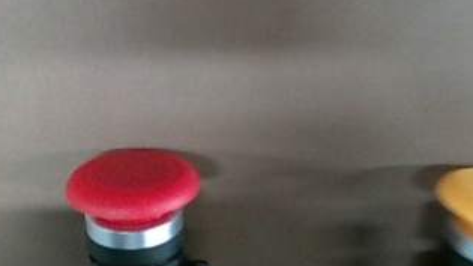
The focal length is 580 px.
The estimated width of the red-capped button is 3.8 cm.
